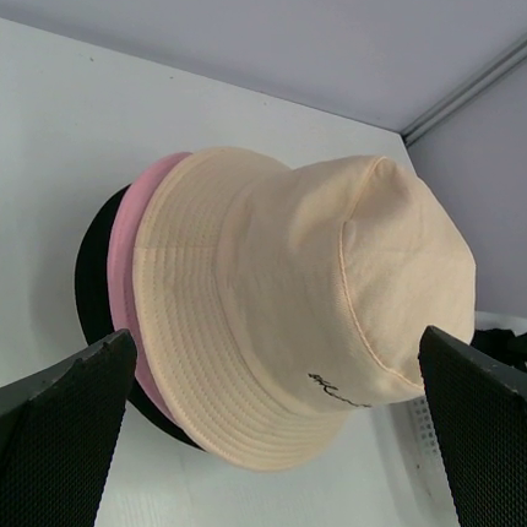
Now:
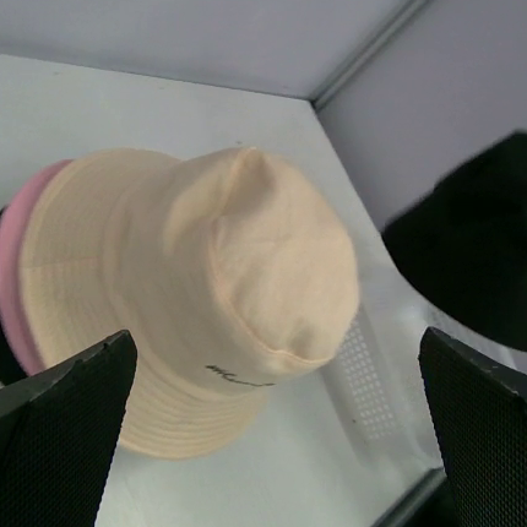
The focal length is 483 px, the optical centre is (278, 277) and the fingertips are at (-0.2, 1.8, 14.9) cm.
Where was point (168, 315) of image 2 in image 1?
[281, 315]
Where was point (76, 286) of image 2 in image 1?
[187, 273]
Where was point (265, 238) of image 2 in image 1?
[395, 247]
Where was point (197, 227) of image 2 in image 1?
[326, 227]
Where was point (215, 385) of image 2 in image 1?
[310, 397]
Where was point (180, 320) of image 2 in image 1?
[293, 322]
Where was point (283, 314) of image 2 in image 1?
[404, 330]
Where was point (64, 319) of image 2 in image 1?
[170, 304]
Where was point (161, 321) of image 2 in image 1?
[271, 320]
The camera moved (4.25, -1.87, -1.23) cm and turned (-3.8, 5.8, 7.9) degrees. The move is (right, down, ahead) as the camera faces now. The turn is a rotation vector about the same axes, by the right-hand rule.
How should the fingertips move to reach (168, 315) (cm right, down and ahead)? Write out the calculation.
Same point in image 1: (281, 315)
Lens distortion: small
Without the rotation = (281, 315) rotated by (3.8, -5.8, -7.9) degrees = (235, 286)
Shift in x = 235 - 168 = 67 px
Pixels from centre = 235 - 278 = -43 px
Depth = (focal length × move right - pixels from centre × move ahead) / shift = (483 × 4.25 - (-43) × (-1.23)) / 67 = (2052.75 - 52.89) / 67 = 1999.86 / 67 = 29.8 cm
Right of the camera = (x - centre x) × depth / focal length = (168 - 278) × 29.8 / 483 = -6.8 cm
Down from the camera = (y - centre y) × depth / focal length = (315 - 277) × 29.8 / 483 = 2.3 cm
Offset = (right, down, depth) - fingertips = (-6.8, 2.3, 29.8) - (-0.2, 1.8, 14.9) = (-6.6, 0.5, 14.9) cm
Would closing now pinch that exact spot? no
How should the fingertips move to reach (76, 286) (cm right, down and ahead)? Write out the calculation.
Same point in image 1: (187, 273)
Lens distortion: small
Without the rotation = (187, 273) rotated by (3.8, -5.8, -7.9) degrees = (133, 257)
Shift in x = 133 - 76 = 57 px
Pixels from centre = 133 - 278 = -145 px
Depth = (focal length × move right - pixels from centre × move ahead) / shift = (483 × 4.25 - (-145) × (-1.23)) / 57 = (2052.75 - 178.35) / 57 = 1874.4 / 57 = 32.9 cm
Right of the camera = (x - centre x) × depth / focal length = (76 - 278) × 32.9 / 483 = -13.8 cm
Down from the camera = (y - centre y) × depth / focal length = (286 - 277) × 32.9 / 483 = 0.6 cm
Offset = (right, down, depth) - fingertips = (-13.8, 0.6, 32.9) - (-0.2, 1.8, 14.9) = (-13.6, -1.2, 18.0) cm
Would closing now pinch that exact spot? no
